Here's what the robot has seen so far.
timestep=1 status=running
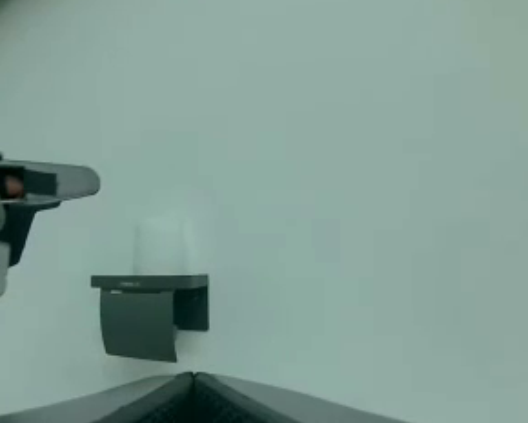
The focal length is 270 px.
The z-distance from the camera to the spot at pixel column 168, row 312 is 34 centimeters.
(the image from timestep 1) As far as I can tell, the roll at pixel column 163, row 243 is 42 centimeters from the camera.
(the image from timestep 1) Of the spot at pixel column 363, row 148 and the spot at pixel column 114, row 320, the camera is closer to the spot at pixel column 114, row 320.
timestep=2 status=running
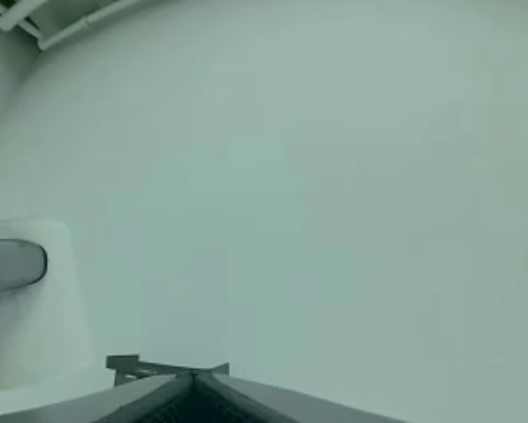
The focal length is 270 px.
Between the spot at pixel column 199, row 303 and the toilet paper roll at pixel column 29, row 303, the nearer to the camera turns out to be the toilet paper roll at pixel column 29, row 303.
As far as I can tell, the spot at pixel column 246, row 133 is 61 centimeters from the camera.
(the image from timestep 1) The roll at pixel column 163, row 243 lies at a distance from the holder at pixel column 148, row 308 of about 11 centimeters.
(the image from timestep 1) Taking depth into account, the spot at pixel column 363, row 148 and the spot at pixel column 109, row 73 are 59 centimeters apart.
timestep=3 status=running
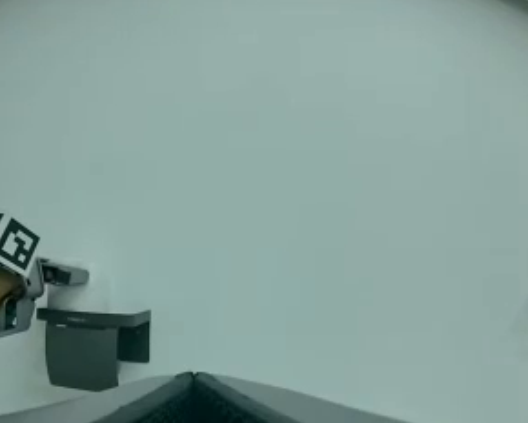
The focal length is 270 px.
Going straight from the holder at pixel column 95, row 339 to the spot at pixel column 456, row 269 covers 70 centimeters.
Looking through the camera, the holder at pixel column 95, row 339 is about 32 centimeters away.
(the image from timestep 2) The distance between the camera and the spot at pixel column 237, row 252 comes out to 49 centimeters.
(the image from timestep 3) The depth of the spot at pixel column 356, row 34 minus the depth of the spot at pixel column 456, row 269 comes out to 20 centimeters.
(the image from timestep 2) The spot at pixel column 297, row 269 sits 46 centimeters from the camera.
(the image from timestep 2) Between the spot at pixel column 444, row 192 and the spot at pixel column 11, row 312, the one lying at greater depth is the spot at pixel column 444, row 192.
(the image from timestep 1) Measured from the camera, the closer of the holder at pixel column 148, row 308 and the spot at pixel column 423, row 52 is the holder at pixel column 148, row 308.
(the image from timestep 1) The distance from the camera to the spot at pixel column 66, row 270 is 46 centimeters.
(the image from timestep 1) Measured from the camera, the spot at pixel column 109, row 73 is 58 centimeters away.
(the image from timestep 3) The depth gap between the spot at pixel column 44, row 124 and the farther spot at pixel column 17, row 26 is 10 centimeters.
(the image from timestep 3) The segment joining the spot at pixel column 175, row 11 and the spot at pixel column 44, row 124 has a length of 49 centimeters.
